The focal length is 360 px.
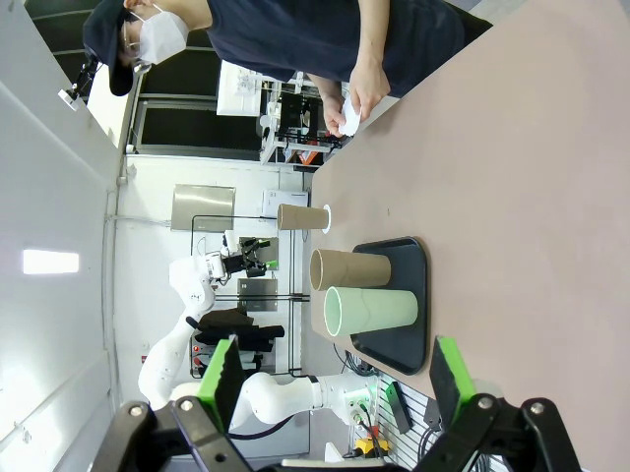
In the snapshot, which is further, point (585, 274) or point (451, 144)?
point (451, 144)

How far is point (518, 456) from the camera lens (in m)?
0.082

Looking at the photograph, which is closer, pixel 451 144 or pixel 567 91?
pixel 567 91

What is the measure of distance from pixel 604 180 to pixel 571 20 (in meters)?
0.208

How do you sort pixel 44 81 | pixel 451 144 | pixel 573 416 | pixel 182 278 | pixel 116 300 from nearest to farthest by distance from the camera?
pixel 573 416
pixel 451 144
pixel 182 278
pixel 44 81
pixel 116 300

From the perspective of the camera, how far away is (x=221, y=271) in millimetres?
1035

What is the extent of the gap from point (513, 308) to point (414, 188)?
322mm

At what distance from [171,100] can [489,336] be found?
201.43 inches

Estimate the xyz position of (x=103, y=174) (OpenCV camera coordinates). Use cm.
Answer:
(-257.6, -88.8, 368.2)

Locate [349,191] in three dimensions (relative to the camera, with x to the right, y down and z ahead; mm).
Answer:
(93, -158, 975)

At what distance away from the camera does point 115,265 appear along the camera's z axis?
4.102 meters

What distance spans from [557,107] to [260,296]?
4396 mm

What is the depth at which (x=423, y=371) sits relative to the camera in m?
0.597

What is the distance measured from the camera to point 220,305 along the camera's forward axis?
436.8 cm

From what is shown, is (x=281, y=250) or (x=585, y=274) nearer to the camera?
(x=585, y=274)

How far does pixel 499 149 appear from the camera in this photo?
0.441 metres

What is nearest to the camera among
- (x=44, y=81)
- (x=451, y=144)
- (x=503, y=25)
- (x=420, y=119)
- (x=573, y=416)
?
(x=573, y=416)

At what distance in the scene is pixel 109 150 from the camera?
12.431ft

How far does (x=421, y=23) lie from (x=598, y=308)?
0.657 m

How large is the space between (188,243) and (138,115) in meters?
2.006

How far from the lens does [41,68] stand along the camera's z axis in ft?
6.374

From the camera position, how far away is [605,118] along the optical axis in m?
0.270

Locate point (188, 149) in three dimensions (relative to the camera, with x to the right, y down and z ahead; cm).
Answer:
(-173.7, -132.7, 445.6)
